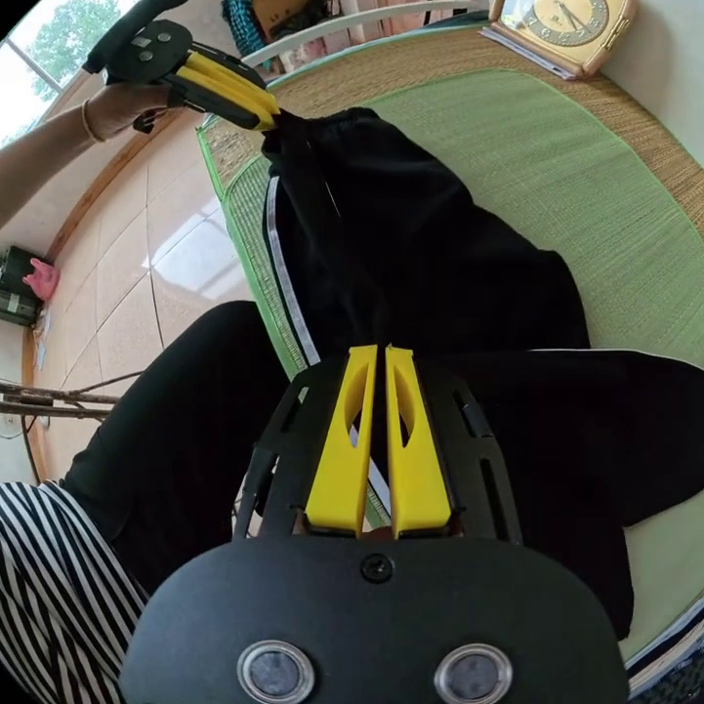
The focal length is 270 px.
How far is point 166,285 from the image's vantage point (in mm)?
1010

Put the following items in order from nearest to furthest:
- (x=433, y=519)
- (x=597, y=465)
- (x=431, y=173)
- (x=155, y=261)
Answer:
(x=433, y=519) → (x=597, y=465) → (x=431, y=173) → (x=155, y=261)

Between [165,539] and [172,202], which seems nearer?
[165,539]

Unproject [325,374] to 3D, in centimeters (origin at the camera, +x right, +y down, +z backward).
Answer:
(-1.0, 0.8, -10.1)

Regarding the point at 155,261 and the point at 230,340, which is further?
the point at 155,261

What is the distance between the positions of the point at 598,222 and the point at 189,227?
1358 mm

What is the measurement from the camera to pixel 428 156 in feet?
0.823

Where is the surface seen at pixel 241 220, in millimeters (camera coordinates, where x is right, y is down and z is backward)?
(-141, -165, -309)

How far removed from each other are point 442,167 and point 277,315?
9.18 inches

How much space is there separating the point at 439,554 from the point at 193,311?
111.9 cm

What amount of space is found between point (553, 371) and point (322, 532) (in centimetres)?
22.2

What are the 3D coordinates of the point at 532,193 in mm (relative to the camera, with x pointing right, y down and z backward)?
(204, -186, -241)

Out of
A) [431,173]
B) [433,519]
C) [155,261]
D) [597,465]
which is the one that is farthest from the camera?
[155,261]

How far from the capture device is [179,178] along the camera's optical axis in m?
1.127

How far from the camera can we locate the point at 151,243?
3.576 feet

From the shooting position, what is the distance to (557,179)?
23.5 cm

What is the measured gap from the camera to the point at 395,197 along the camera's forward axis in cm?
24.6

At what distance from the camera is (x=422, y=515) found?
57 millimetres

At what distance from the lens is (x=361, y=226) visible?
0.247m

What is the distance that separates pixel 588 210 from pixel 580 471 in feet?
0.953

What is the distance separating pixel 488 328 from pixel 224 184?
0.401 metres

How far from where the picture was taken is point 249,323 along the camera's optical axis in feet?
0.903

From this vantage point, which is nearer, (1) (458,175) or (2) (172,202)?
(1) (458,175)
